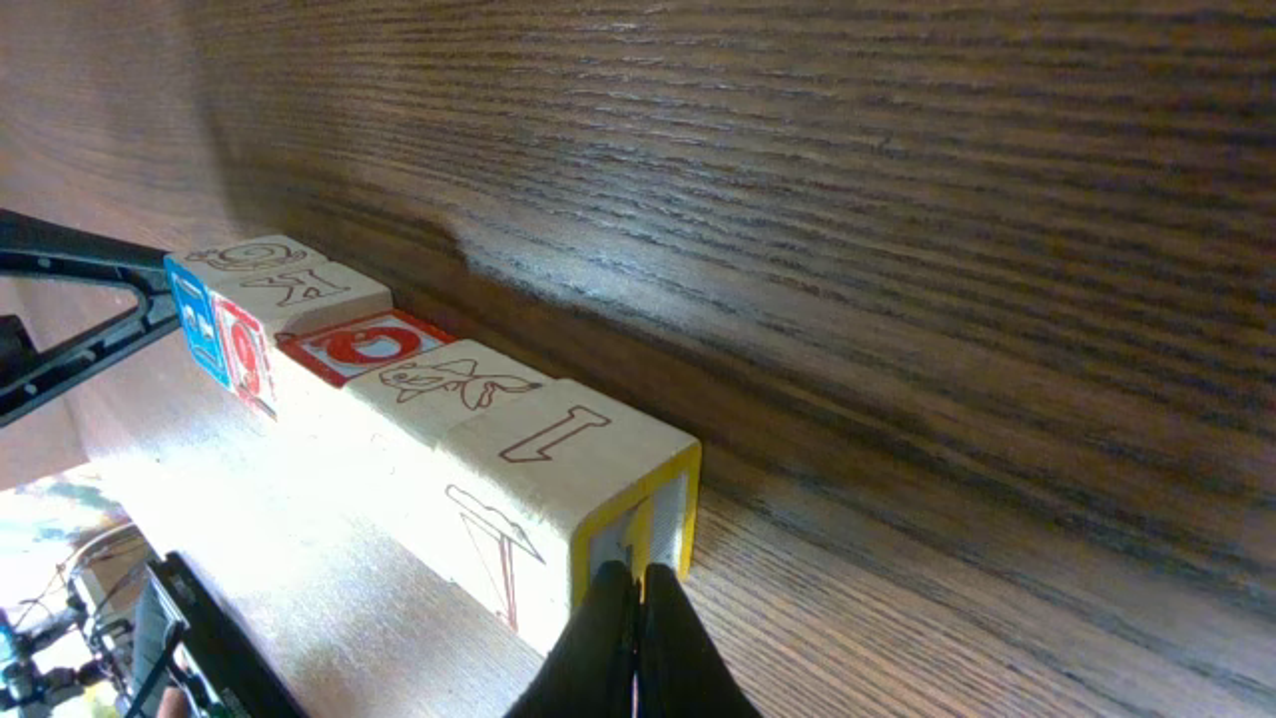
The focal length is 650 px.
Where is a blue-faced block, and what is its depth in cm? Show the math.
Location: (192, 296)
Edges: (184, 268), (217, 381)
Span in pixels = √((217 − 184)² + (381 − 268)²) = 118 px
True span ≈ 3.0 cm
Depth = focal length × true span / span in pixels = 650 × 3.0 / 118 = 16.5 cm
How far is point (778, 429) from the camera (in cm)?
9.3
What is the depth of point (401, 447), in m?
0.11
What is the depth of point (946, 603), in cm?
8.4
